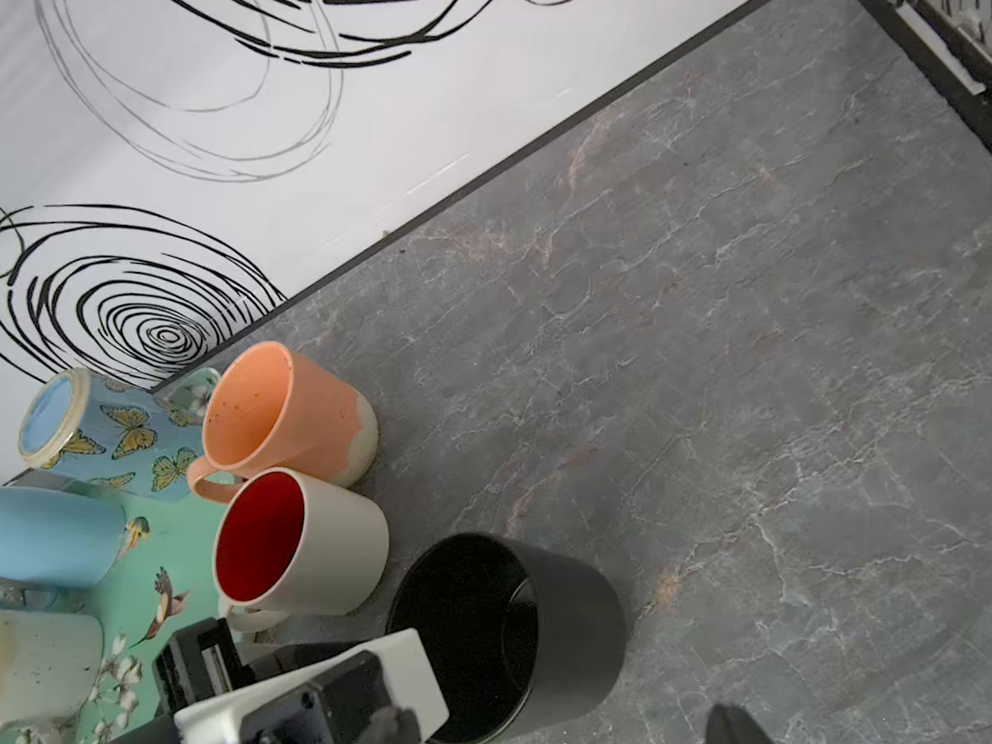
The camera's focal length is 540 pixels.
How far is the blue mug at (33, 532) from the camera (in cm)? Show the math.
Actual span ≈ 8.7 cm
Edges: (28, 488), (40, 584)
Apparent span = sqrt((40 - 28)^2 + (584 - 488)^2) = 97 px
Depth = focal length * actual span / apparent span = 540 * 8.7 / 97 = 48.4 cm
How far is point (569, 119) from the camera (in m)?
0.493
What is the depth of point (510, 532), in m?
0.364
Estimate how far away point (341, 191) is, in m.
0.522
